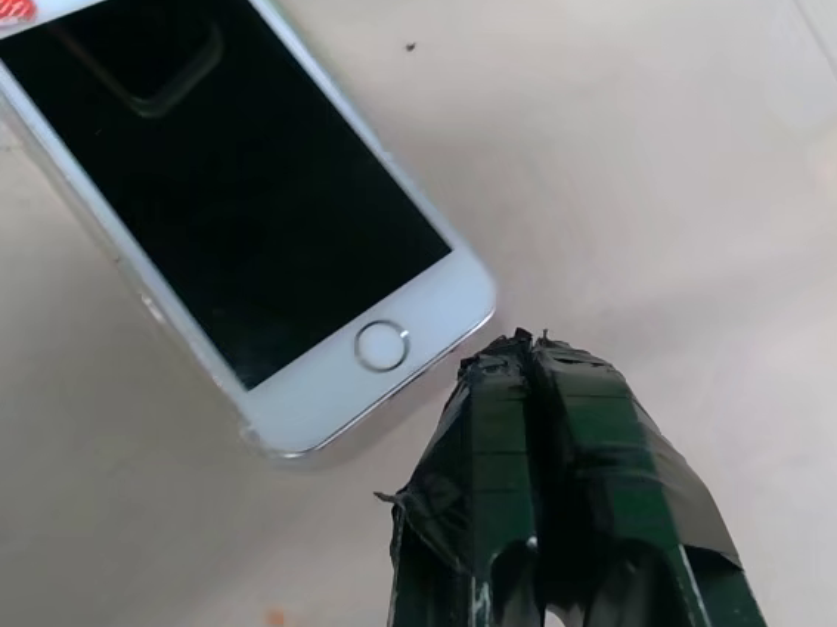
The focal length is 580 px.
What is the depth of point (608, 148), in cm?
15.2
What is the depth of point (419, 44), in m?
0.144
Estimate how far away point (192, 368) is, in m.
0.108
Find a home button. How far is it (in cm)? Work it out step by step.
Position in the image: (384, 345)
Endpoints: (355, 346), (409, 346)
Span in pixels = 409 - 355 = 54 px
True span: about 1.1 cm
Distance from the camera = focal length * true span / span in pixels = 580 * 1.1 / 54 = 11.8 cm
